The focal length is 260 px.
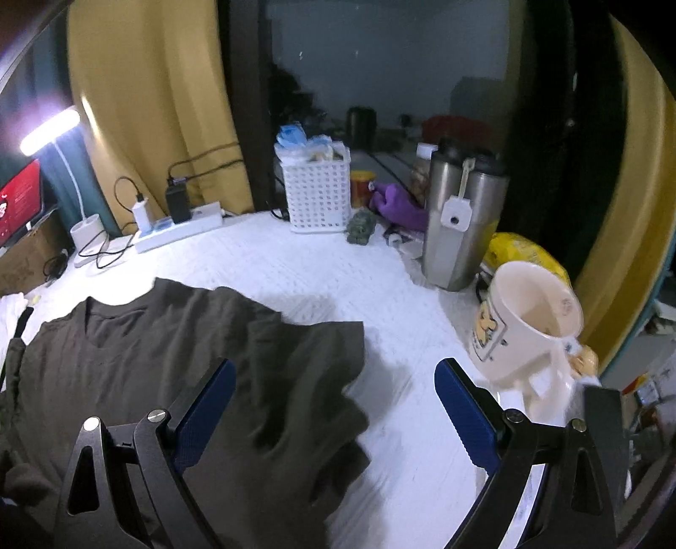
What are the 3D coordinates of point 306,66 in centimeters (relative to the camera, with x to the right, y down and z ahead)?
(-5.5, -41.6, 35.0)

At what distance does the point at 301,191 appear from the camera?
1.162 ft

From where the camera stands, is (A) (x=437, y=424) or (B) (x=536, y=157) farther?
(B) (x=536, y=157)

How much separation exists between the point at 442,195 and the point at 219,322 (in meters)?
0.257

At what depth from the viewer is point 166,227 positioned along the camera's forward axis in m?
0.399

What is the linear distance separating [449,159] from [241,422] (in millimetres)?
288

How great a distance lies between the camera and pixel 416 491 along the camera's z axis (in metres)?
0.141

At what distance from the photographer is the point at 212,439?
0.549ft

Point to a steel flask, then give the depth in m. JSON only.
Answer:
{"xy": [456, 228], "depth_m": 0.222}

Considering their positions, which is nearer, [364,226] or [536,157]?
[364,226]

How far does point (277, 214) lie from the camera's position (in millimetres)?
461

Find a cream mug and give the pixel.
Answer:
(527, 321)

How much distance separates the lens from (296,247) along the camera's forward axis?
375 millimetres

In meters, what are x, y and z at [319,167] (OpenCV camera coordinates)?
(-0.022, -0.167, 0.328)

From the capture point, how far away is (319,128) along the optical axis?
45.9cm

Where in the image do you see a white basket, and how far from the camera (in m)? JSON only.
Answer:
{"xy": [317, 190], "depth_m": 0.353}

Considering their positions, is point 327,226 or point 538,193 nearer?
point 327,226

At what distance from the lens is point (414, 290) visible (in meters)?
0.295

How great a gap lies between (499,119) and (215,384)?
835 millimetres

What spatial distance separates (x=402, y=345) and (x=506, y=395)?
112 mm
